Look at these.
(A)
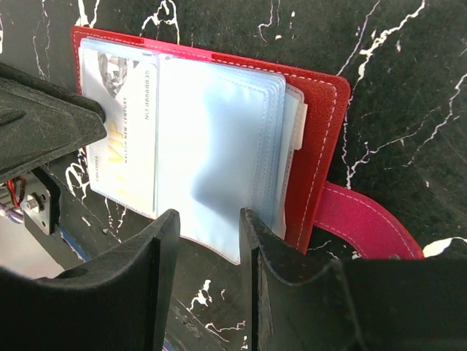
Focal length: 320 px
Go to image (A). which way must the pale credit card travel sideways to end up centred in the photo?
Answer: right
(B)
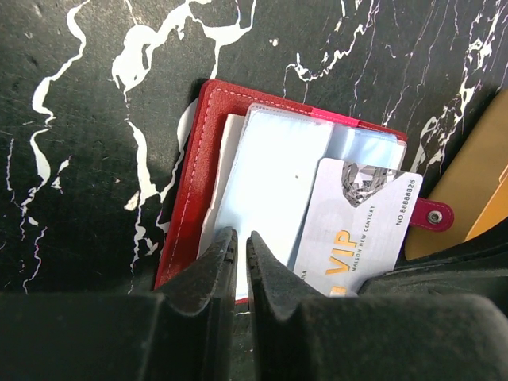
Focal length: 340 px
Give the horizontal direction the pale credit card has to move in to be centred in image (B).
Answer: left
